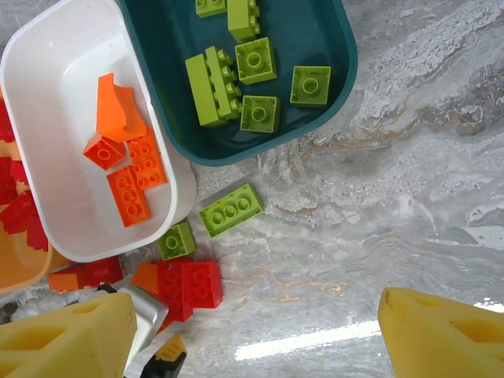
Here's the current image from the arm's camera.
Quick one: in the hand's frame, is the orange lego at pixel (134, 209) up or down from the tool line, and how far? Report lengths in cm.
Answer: The up/down move of the end effector in its own frame that lines it up with the orange lego at pixel (134, 209) is 9 cm down.
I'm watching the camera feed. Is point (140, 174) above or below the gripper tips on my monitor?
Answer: Point (140, 174) appears above the gripper tips in the shot.
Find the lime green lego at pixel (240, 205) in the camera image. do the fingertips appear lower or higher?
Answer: In the camera image, the fingertips appear lower than the lime green lego at pixel (240, 205).
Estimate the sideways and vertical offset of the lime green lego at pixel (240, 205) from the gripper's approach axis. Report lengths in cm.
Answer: The gripper should go 1 cm to the left and 7 cm down.
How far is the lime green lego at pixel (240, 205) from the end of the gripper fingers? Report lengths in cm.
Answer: Something like 22 cm.
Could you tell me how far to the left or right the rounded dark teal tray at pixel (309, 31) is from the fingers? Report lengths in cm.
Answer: Around 5 cm to the right.
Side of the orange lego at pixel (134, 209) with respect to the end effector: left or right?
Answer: Left, I think.
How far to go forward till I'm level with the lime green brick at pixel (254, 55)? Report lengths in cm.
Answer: Something like 23 cm.
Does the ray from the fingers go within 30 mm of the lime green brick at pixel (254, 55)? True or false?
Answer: False.
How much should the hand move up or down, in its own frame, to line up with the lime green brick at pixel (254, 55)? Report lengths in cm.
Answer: You'd move 6 cm up.
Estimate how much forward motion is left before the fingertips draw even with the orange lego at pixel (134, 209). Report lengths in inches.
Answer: About 9 in, forward only.
